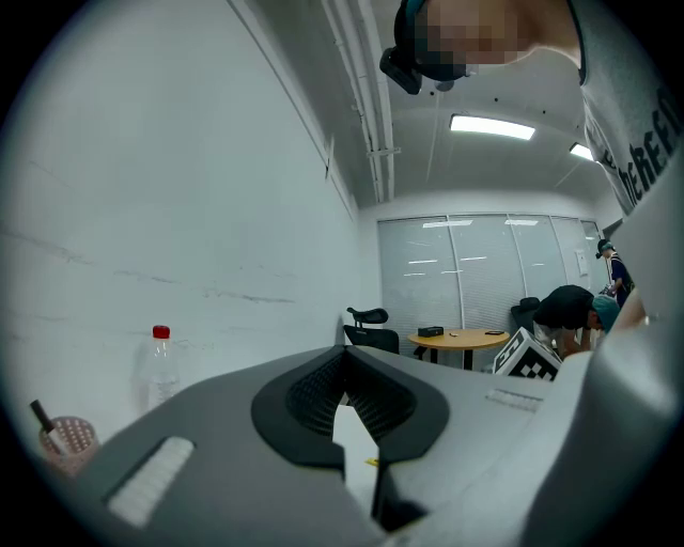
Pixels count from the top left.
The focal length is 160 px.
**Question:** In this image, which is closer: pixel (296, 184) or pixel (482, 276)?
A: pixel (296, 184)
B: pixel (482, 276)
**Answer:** A

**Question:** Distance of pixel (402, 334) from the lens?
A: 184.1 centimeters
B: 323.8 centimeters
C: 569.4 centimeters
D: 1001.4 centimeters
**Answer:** A

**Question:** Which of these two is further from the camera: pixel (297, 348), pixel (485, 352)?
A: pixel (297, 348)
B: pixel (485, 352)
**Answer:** B

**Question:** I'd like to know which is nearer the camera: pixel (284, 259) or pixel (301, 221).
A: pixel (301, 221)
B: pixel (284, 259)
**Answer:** B

